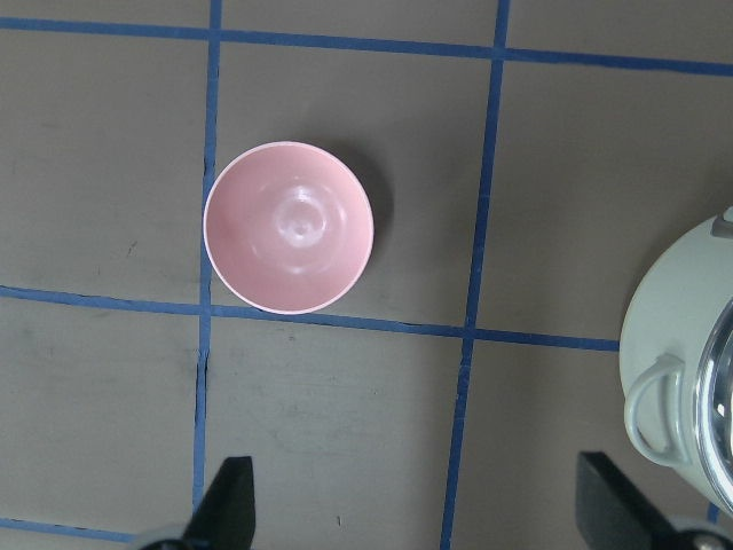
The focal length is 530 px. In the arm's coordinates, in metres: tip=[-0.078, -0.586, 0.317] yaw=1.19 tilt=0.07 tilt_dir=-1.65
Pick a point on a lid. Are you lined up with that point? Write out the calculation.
Lid: pixel (714, 389)
Where the gripper would land: (406, 297)
Offset right in the image ≈ 0.195 m
Offset up in the image ≈ -0.037 m
Image right, in the arm's axes = (cos(yaw), sin(yaw)) = (cos(1.19), sin(1.19)) = (0.372, 0.928)
Image up, in the arm's axes = (-sin(yaw), cos(yaw)) = (-0.928, 0.372)
Move = offset right × image right + offset up × image up = 0.195 × (0.372, 0.928) + (-0.037) × (-0.928, 0.372) = (0.107, 0.167) m
Goal = tip + move = (-0.078, -0.586) + (0.107, 0.167) = (0.029, -0.419) m
Length of the move = √(0.107² + 0.167²) = 0.198 m
Lined up (within 0.02 m)? 0.198 ≥ 0.02, so no
